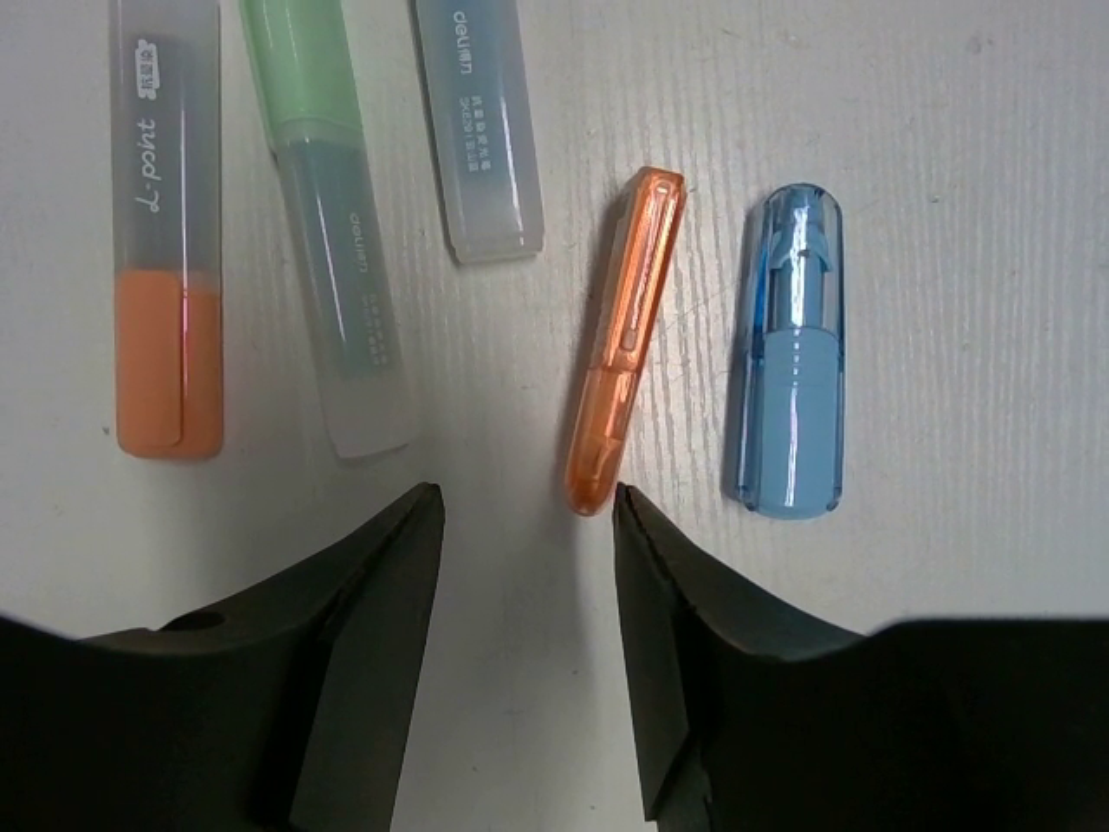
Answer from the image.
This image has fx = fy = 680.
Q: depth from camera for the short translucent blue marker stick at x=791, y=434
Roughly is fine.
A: 7 in
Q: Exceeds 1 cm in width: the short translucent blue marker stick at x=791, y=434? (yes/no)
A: yes
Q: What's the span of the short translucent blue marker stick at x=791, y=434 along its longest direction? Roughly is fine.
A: 3 in
